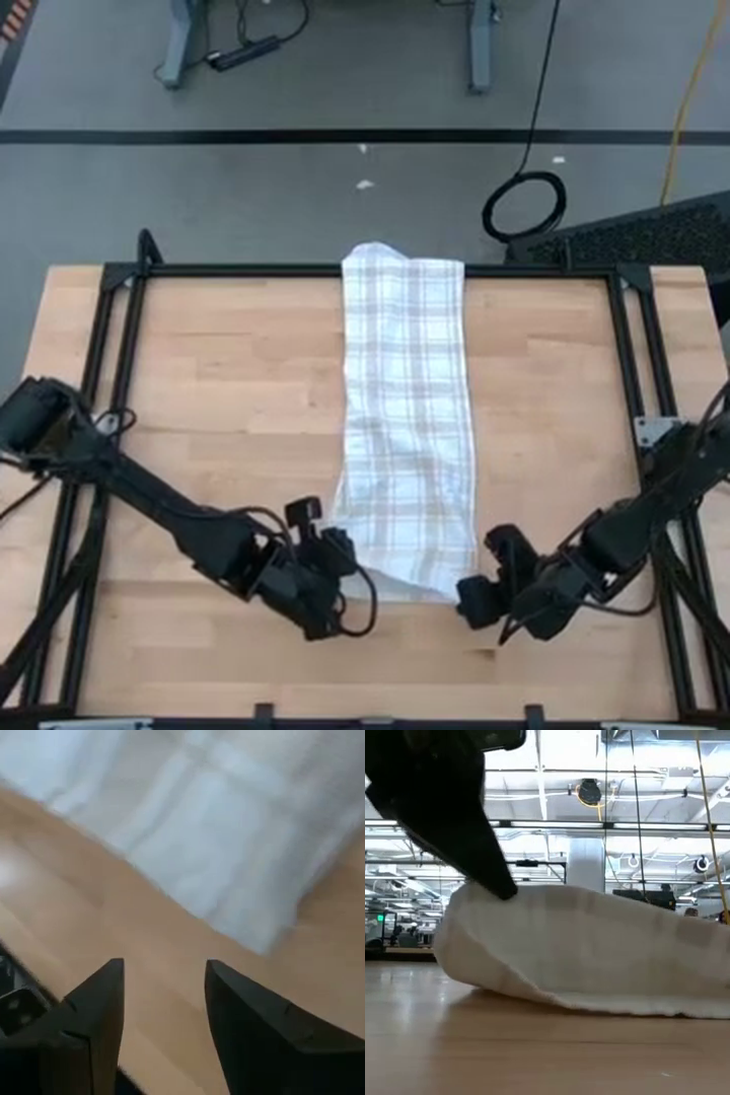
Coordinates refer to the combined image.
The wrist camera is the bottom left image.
(1) What's the left-right separation from the fingertips to the towel seen at (236, 821)?
Solution: 31 millimetres to the right
(2) From where this photo was taken, how far away is the towel seen at (236, 821)?
Solution: 134 millimetres
